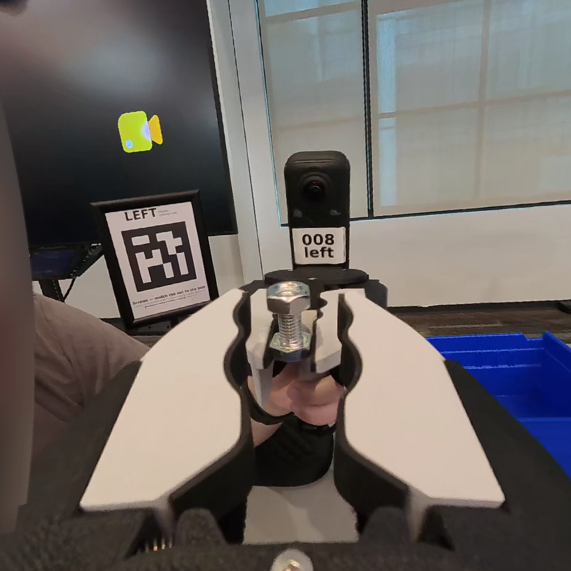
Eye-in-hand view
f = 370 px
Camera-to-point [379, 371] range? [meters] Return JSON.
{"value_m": 0.089}
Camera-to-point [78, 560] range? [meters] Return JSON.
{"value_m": 0.053}
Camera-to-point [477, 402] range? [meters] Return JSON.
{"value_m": 0.079}
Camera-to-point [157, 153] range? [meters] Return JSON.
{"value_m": 1.490}
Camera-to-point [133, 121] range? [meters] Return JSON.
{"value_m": 1.474}
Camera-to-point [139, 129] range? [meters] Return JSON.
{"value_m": 1.478}
